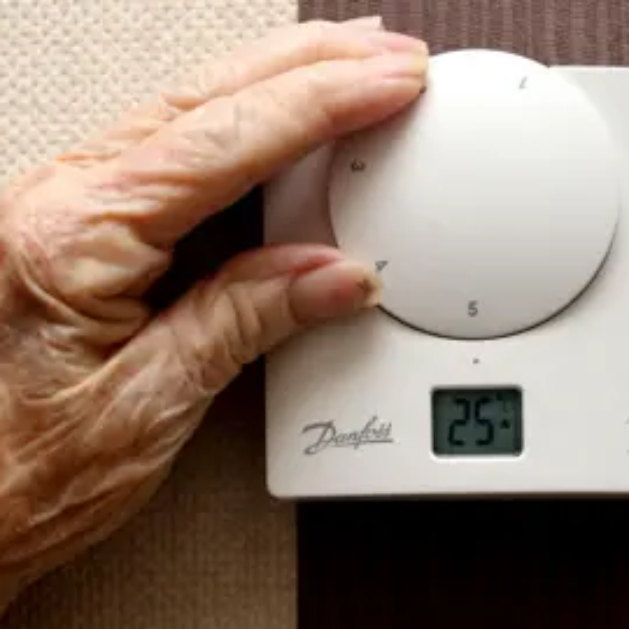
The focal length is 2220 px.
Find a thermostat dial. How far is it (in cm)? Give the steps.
Pixel: (481, 196)
Edges: (383, 294), (590, 101)
Size in the image = √((590 - 383)² + (294 - 101)²) = 283 px
Actual size ≈ 5.6 cm
Depth = focal length × actual size / size in the image = 2220 × 5.6 / 283 = 43.9 cm
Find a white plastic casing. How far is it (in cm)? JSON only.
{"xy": [499, 285], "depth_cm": 43.8}
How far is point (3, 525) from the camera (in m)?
0.428
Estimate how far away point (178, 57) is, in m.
0.470
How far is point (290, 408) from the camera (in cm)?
44.2
